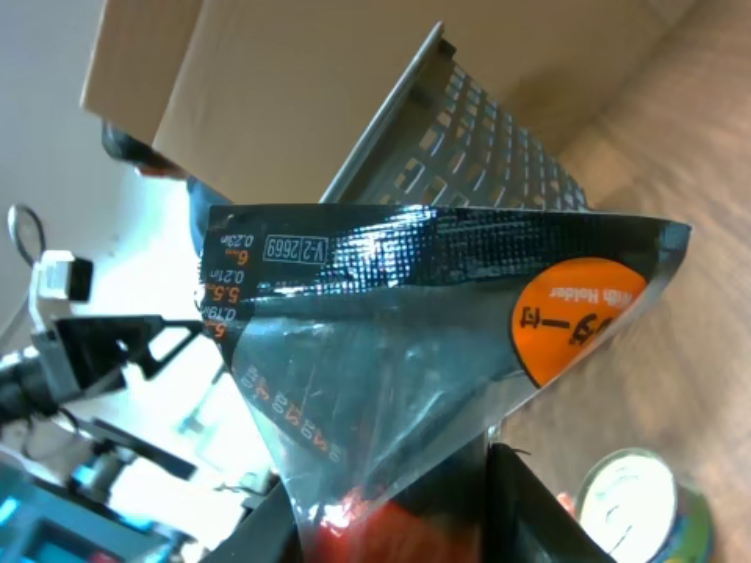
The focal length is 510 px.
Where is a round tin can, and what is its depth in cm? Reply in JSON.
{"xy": [643, 513], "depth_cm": 28.9}
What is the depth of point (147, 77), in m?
0.844
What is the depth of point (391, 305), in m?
0.073
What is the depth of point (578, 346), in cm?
6.9
